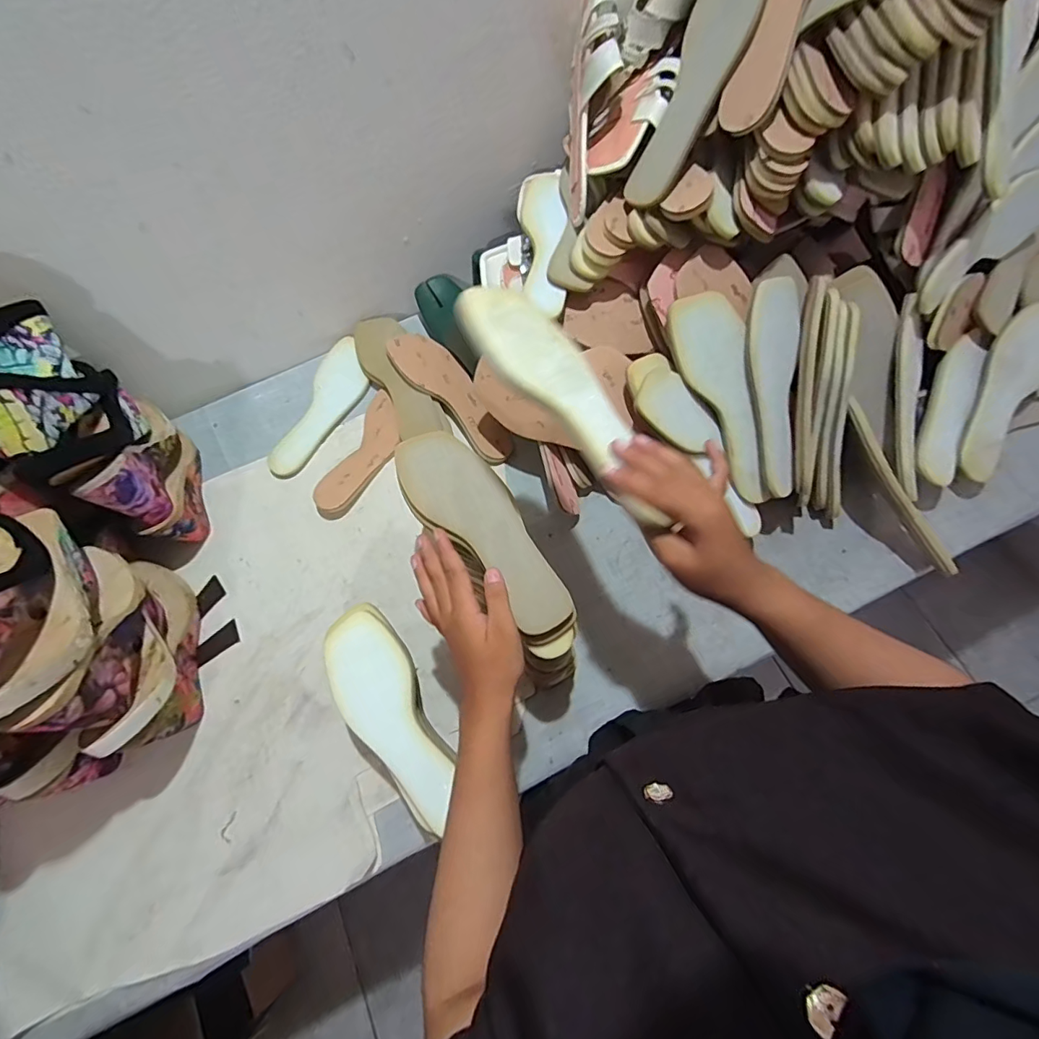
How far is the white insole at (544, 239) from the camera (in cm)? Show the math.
Opposite edges: (539, 172), (552, 318)
Real size ≈ 18.2 cm
Apparent size = sqrt((552 - 539)^2 + (318 - 172)^2) = 147 px
Focal length ≈ 500 px
Distance = focal length * real size / apparent size = 500 * 18.2 / 147 = 61.9 cm
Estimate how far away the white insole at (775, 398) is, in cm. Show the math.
Opposite edges: (782, 274), (772, 497)
Real size ≈ 25.2 cm
Apparent size = sqrt((782 - 772)^2 + (497 - 274)^2) = 223 px
Distance = focal length * real size / apparent size = 500 * 25.2 / 223 = 56.5 cm
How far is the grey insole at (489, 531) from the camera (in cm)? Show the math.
Opposite edges: (403, 440), (568, 621)
Real size ≈ 23.6 cm
Apparent size = sqrt((568 - 403)^2 + (621 - 440)^2) = 245 px
Distance = focal length * real size / apparent size = 500 * 23.6 / 245 = 48.2 cm
